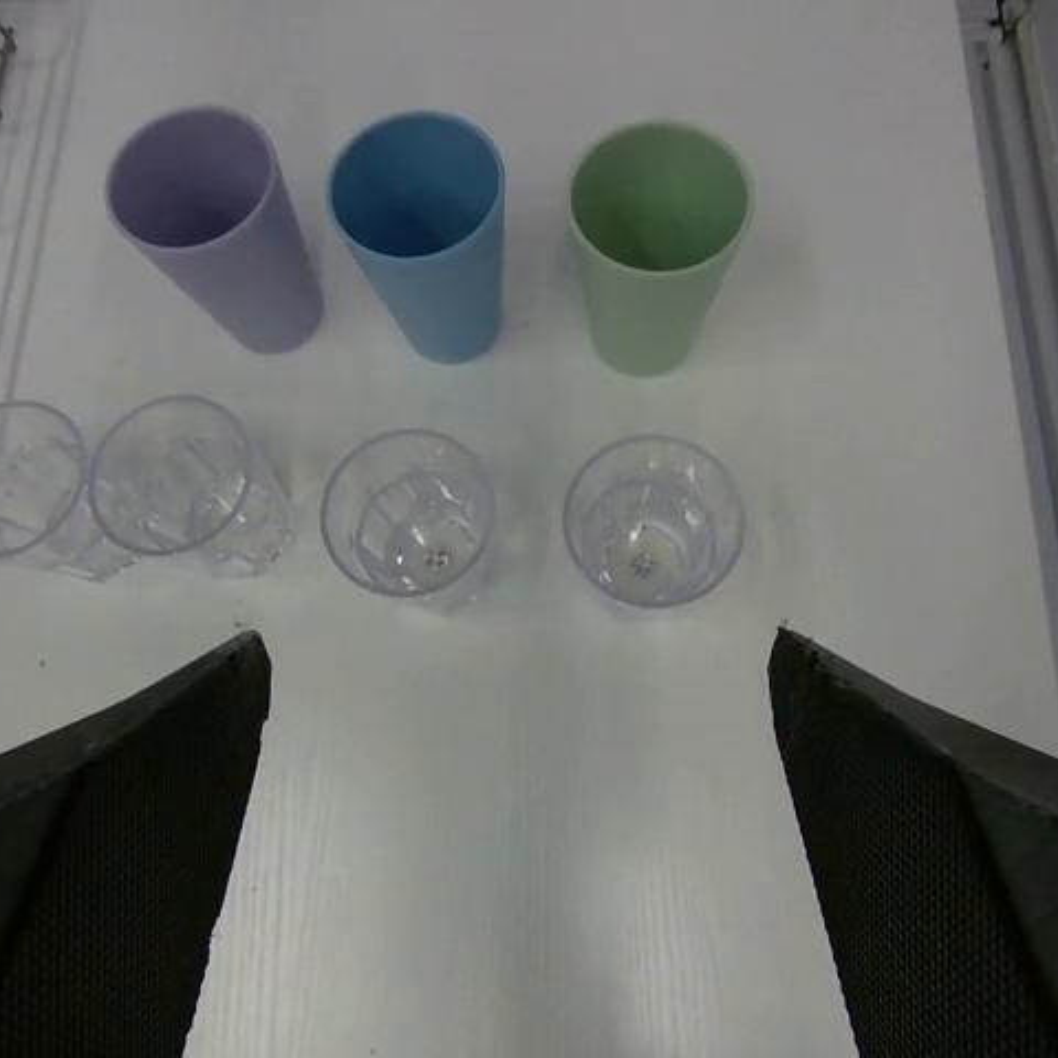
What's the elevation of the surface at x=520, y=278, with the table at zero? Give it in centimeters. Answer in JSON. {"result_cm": 0.0}
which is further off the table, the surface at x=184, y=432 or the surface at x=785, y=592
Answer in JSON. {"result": "surface at x=184, y=432"}
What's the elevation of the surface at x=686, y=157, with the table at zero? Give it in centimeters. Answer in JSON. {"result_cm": 11.5}
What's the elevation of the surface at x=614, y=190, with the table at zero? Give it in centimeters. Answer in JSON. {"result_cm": 9.8}
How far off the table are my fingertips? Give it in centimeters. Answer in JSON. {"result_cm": 32.0}
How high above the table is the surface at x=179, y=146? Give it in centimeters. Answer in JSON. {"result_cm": 11.2}
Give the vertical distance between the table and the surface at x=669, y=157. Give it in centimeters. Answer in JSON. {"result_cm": 11.2}
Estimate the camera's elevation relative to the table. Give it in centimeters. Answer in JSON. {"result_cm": 46.8}
